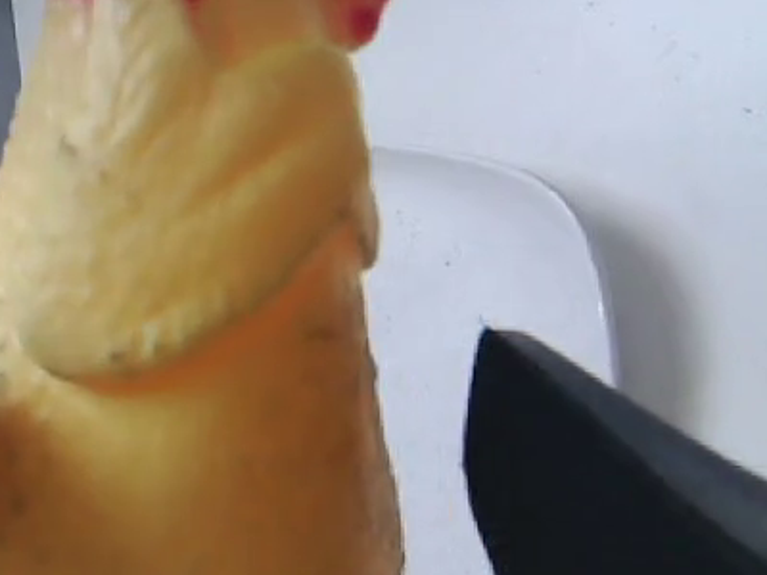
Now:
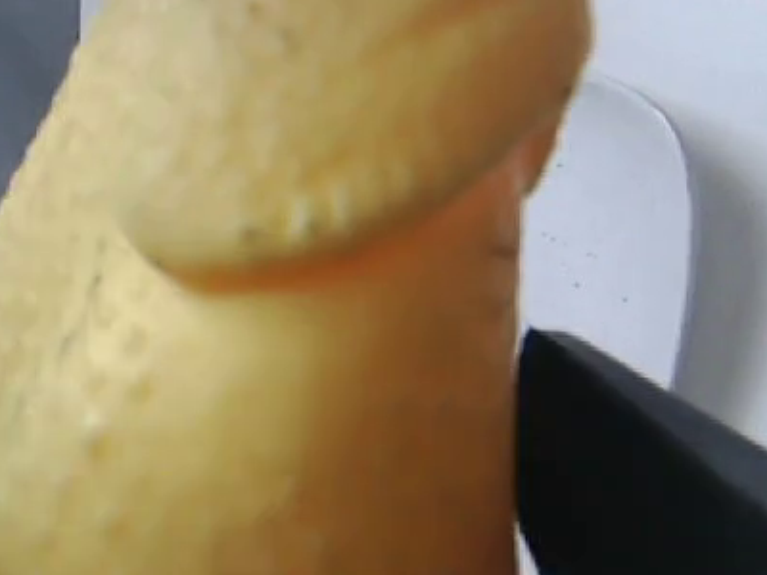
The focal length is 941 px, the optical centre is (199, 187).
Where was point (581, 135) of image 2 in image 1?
[495, 219]
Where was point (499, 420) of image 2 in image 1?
moved
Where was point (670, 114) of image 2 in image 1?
[564, 192]
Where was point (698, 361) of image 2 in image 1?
hidden
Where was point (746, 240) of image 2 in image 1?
[660, 304]
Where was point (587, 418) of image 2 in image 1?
on the gripper
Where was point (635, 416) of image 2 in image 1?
on the gripper
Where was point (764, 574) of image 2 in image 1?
on the gripper
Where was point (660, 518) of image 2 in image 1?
on the gripper
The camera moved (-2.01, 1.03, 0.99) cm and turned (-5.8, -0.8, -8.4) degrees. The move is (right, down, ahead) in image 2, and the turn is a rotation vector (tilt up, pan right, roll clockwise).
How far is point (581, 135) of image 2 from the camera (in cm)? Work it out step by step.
In image 1: (495, 219)
Lens distortion: small
Without the rotation = (495, 219) rotated by (5.8, 0.8, 8.4) degrees = (508, 168)
Shift in x = 508 - 581 = -73 px
Pixels from centre = 508 - 199 = 309 px
Depth = (focal length * move right - pixels from centre * move ahead) / shift = (941 * (-2.01) - 309 * 0.99) / (-73) = (-1891.41 - 305.91) / (-73) = -2197.32 / (-73) = 30.1 cm
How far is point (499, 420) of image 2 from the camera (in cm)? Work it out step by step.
In image 1: it moved, so can't triangulate
Depth by eye ≈ 9.7 cm
